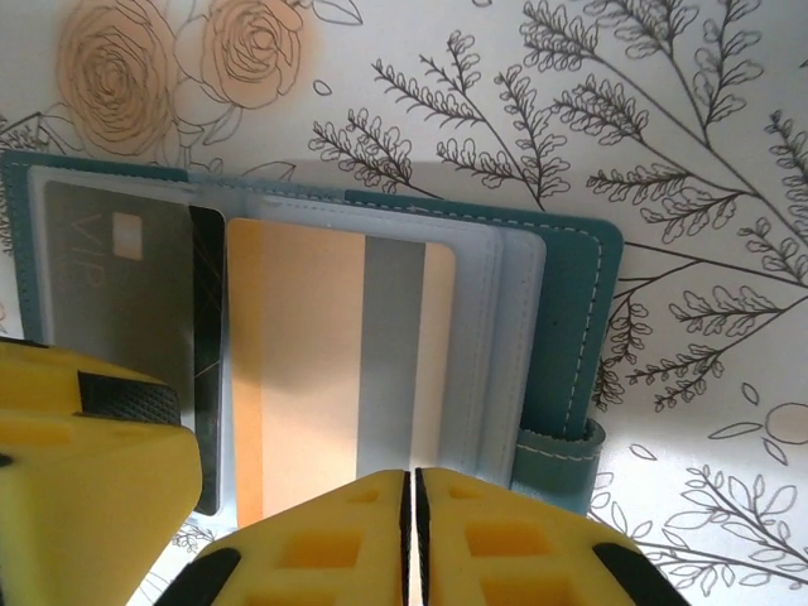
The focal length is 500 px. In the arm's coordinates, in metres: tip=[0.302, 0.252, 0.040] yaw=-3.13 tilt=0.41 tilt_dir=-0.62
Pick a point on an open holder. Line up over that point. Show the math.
Open holder: at (575, 316)
Going straight down, the gripper lands at: (432, 459)
Offset right in the image ~ 0.027 m
Offset up in the image ~ 0.031 m
Image right, in the arm's axes = (cos(yaw), sin(yaw)) = (cos(-3.13), sin(-3.13)) = (-1.000, -0.012)
Image up, in the arm's axes = (-sin(yaw), cos(yaw)) = (0.012, -1.000)
Move = offset right * image right + offset up * image up = 0.027 * (-1.000, -0.012) + 0.031 * (0.012, -1.000) = (-0.027, -0.031) m
New position = tip + move = (0.302, 0.252) + (-0.027, -0.031) = (0.275, 0.221) m
Distance to move = sqrt((-0.027)**2 + (-0.031)**2) = 0.041 m
Lined up to begin with (within 0.02 m)? 0.041 >= 0.02, so no
